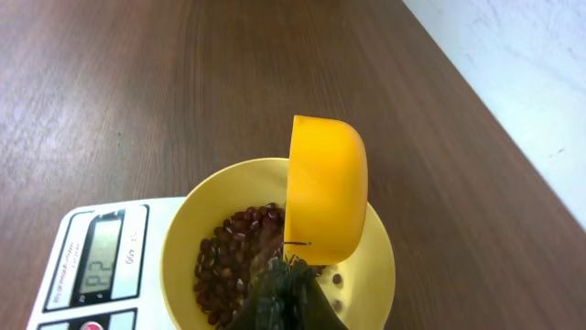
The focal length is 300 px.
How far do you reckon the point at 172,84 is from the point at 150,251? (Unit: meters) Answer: 0.213 m
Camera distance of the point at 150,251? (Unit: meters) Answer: 0.203 m
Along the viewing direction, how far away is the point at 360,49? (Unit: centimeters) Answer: 46.9 cm
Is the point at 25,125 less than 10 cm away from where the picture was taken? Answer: No
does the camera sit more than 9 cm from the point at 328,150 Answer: Yes
